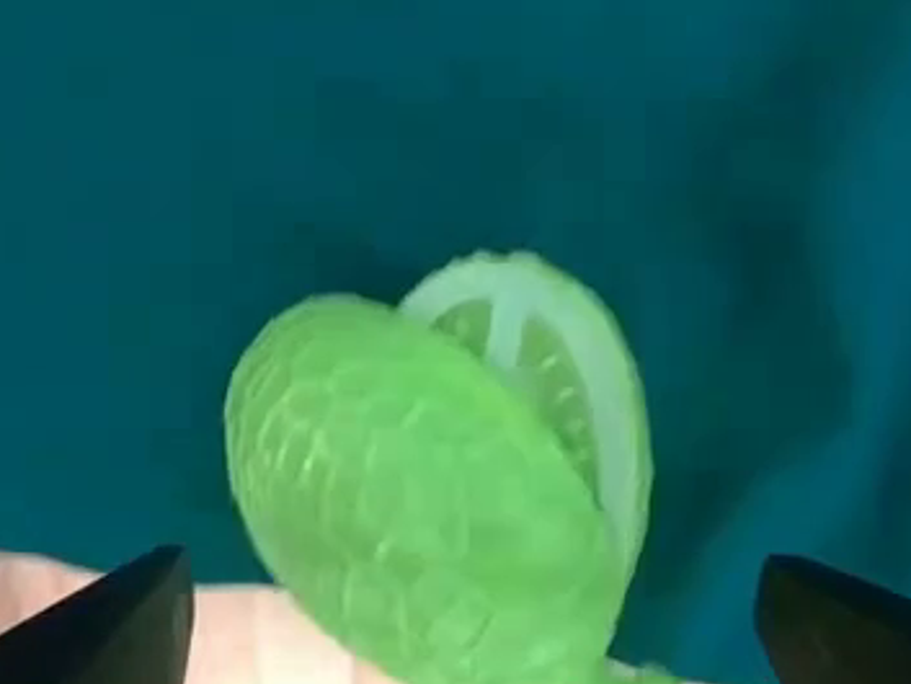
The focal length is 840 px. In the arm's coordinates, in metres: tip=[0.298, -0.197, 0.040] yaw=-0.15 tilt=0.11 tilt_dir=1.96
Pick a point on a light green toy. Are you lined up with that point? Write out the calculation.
Light green toy: pixel (437, 502)
Where the gripper would land: (471, 587)
Gap right in the image: about -0.004 m
Gap up in the image: about 0.012 m
Image right, in the arm's axes = (cos(yaw), sin(yaw)) = (cos(-0.15), sin(-0.15)) = (0.989, -0.149)
Image up, in the arm's axes = (-sin(yaw), cos(yaw)) = (0.149, 0.989)
Move = gap right * image right + gap up * image up = -0.004 * (0.989, -0.149) + 0.012 * (0.149, 0.989) = (-0.002, 0.012) m
Target = tip + move = (0.298, -0.197) + (-0.002, 0.012) = (0.296, -0.185) m
Distance to move = sqrt((-0.002)^2 + 0.012^2) = 0.012 m
Lined up (within 0.02 m)? 0.012 < 0.02, so yes
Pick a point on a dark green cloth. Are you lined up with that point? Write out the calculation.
Dark green cloth: pixel (344, 153)
Where the gripper would land: (471, 587)
Gap right in the image: about -0.020 m
Gap up in the image: about 0.056 m
Image right, in the arm's axes = (cos(yaw), sin(yaw)) = (cos(-0.15), sin(-0.15)) = (0.989, -0.149)
Image up, in the arm's axes = (-sin(yaw), cos(yaw)) = (0.149, 0.989)
Move = gap right * image right + gap up * image up = -0.020 * (0.989, -0.149) + 0.056 * (0.149, 0.989) = (-0.011, 0.058) m
Target = tip + move = (0.298, -0.197) + (-0.011, 0.058) = (0.287, -0.139) m
Distance to move = sqrt((-0.011)^2 + 0.058^2) = 0.059 m
Lined up (within 0.02 m)? 0.059 >= 0.02, so no
